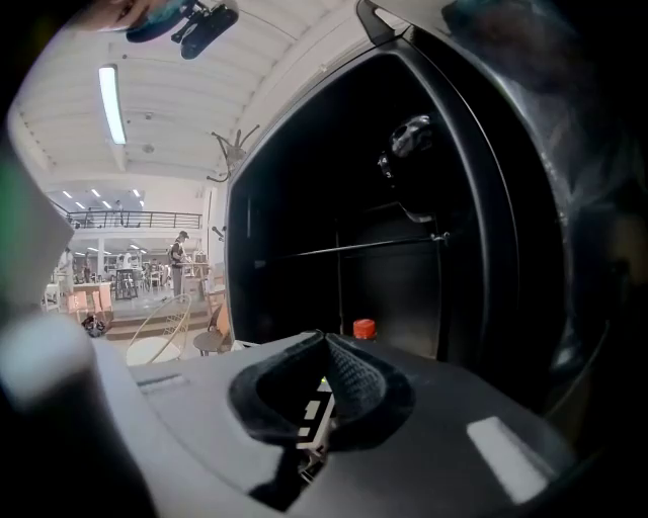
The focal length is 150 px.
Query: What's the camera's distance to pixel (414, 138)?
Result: About 8.5 cm.
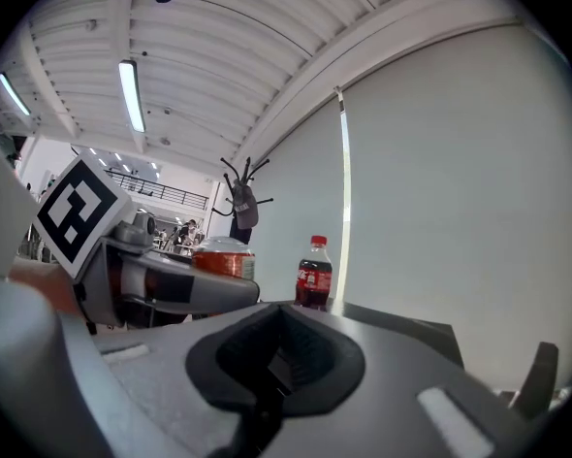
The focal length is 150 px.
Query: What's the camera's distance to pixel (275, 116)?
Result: About 148.4 cm.
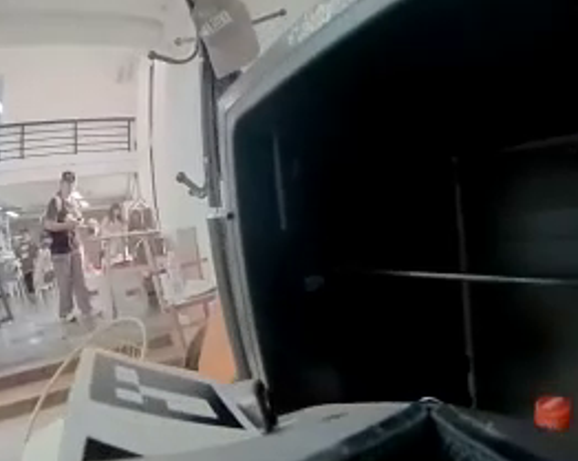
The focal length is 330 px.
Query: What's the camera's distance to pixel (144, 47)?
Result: About 301.0 cm.
